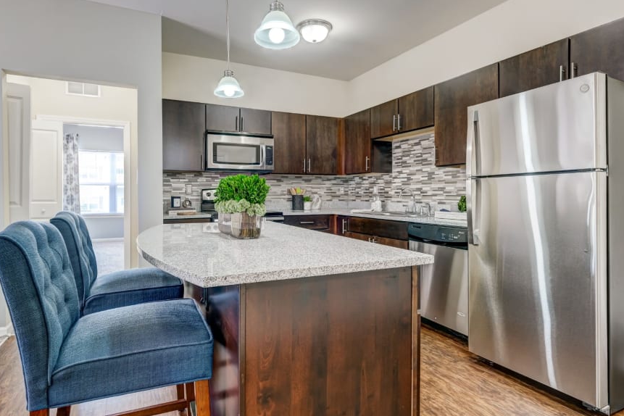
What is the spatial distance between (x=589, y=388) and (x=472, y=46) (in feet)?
9.17

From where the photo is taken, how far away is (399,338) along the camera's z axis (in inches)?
52.0

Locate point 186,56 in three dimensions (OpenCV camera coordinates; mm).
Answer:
(-1430, -1736, 4295)

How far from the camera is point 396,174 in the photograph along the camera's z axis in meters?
4.46

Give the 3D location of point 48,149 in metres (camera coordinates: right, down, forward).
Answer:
(-3.11, -0.69, 4.49)

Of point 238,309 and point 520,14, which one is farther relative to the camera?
point 520,14

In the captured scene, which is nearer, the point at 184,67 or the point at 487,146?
the point at 487,146

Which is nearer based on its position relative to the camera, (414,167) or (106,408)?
(106,408)

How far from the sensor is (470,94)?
9.89ft

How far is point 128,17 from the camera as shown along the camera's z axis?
3.28m

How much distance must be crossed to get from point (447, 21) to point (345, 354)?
328 centimetres

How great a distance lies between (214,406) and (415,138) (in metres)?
3.47

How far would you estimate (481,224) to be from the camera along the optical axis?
241cm

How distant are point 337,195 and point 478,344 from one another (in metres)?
3.15

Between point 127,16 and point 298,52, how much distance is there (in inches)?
67.5

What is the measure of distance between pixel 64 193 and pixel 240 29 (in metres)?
6.20

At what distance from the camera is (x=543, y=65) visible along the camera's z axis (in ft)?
8.13

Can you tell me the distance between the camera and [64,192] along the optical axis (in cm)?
786

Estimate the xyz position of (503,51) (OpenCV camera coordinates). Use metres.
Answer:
(1.59, -1.30, 3.05)

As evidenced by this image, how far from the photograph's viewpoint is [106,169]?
28.1 feet

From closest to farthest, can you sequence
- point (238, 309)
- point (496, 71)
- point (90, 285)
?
point (238, 309) → point (90, 285) → point (496, 71)

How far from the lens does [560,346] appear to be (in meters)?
1.98

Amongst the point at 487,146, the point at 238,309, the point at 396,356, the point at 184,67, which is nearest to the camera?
the point at 238,309
